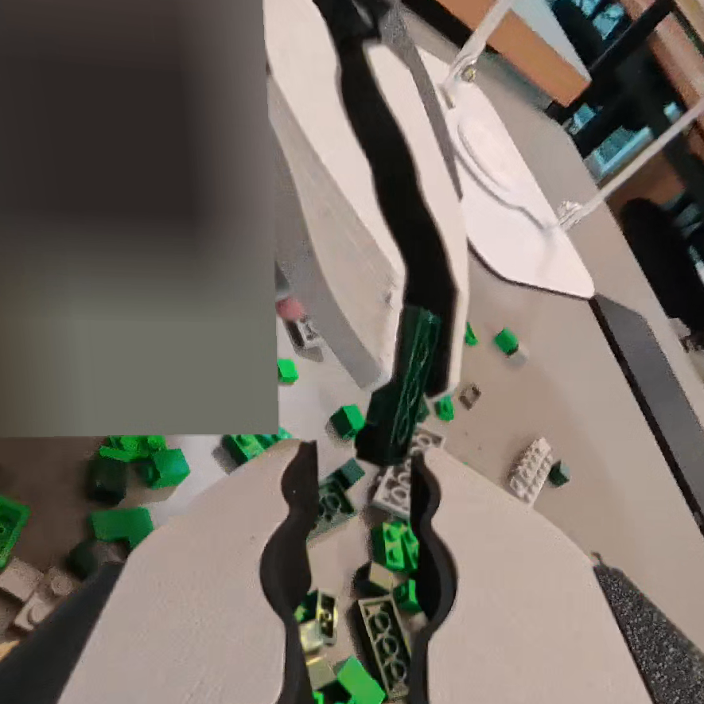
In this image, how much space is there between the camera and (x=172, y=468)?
17.6cm

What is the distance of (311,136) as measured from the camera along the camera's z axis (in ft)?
0.411

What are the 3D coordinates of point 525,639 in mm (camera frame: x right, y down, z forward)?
(22, 37, 75)

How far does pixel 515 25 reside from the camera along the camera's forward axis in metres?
0.667

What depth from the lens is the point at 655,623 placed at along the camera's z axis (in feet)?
0.255

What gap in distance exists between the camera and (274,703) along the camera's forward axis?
6.5 cm

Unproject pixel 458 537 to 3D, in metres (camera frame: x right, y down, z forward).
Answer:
(0.017, 0.029, 0.096)

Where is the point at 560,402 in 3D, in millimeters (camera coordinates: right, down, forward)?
(124, 34, 381)

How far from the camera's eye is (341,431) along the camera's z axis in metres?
0.240

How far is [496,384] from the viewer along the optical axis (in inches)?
13.55

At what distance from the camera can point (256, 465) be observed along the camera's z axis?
11.5 centimetres

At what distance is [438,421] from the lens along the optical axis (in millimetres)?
288
